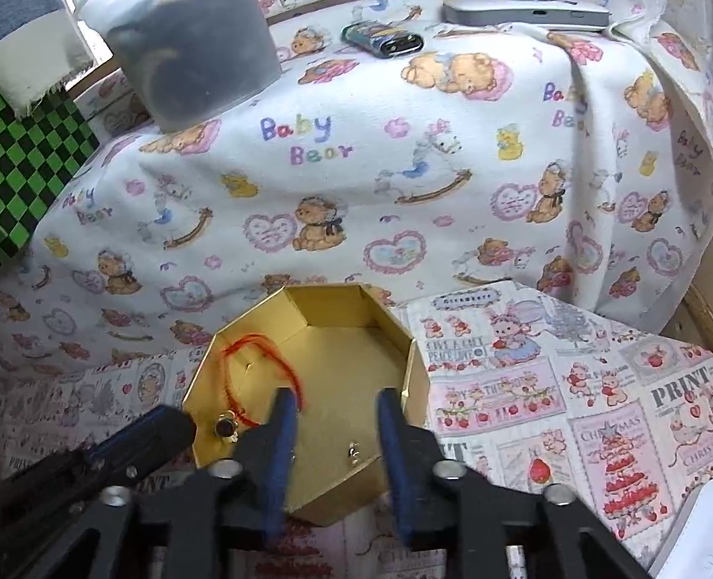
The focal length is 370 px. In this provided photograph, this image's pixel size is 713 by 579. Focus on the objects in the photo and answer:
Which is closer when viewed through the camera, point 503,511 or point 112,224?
point 503,511

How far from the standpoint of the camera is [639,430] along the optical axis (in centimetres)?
14.7

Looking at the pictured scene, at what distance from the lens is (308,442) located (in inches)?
7.14

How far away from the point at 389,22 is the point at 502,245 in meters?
0.16

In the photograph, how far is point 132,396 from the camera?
0.775 feet

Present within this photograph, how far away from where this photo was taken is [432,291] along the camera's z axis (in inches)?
9.13

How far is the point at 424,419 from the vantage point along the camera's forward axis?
0.17 meters

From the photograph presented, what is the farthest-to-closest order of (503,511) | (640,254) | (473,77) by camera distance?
(640,254) → (473,77) → (503,511)

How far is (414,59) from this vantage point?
13.5 cm

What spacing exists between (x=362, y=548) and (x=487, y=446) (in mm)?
76

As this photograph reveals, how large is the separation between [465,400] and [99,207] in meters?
0.22

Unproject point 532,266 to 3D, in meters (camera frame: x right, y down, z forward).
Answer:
(0.114, -0.016, 0.221)

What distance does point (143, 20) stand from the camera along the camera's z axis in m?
0.11

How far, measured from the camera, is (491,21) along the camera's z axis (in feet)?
0.47

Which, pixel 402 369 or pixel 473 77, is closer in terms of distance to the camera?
pixel 473 77

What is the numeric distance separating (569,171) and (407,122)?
0.10 meters

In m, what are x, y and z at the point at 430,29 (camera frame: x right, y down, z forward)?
(0.039, -0.131, 0.149)

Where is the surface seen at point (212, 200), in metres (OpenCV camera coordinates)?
(-0.072, -0.046, 0.173)

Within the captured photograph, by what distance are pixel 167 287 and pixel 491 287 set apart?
206mm

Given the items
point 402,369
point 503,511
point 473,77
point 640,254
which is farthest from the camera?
point 640,254

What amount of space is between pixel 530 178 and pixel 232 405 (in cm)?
20.8

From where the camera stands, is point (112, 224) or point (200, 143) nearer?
point (200, 143)

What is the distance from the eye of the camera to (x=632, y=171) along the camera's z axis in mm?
166
